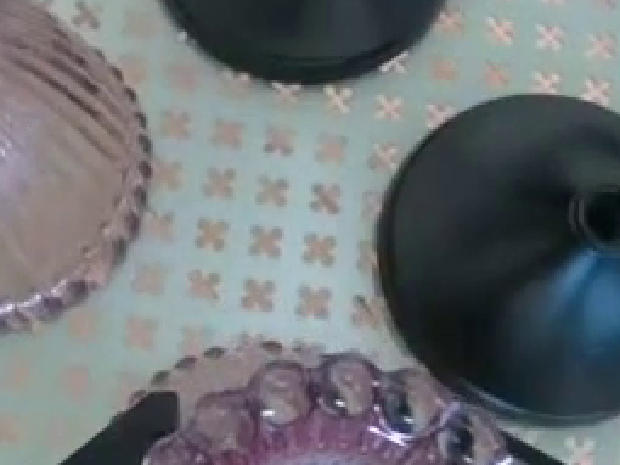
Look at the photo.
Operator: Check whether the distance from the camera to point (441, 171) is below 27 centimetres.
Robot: yes
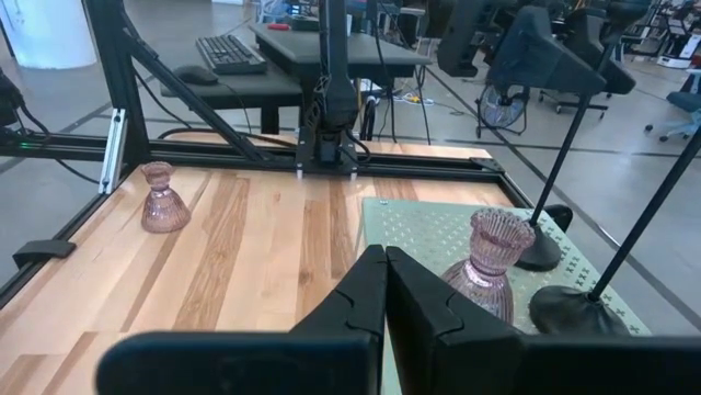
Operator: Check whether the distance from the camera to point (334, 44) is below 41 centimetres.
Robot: no
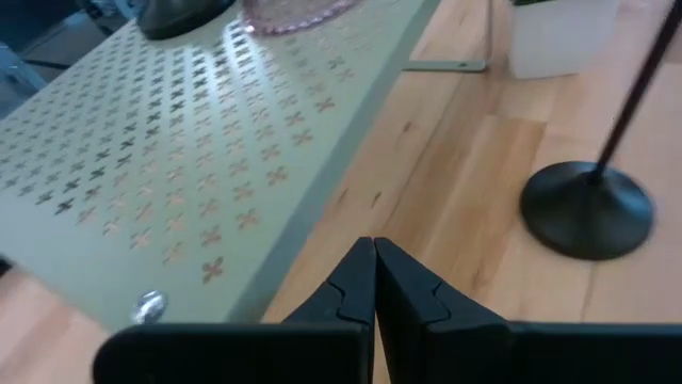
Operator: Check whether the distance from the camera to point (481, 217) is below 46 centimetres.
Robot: yes
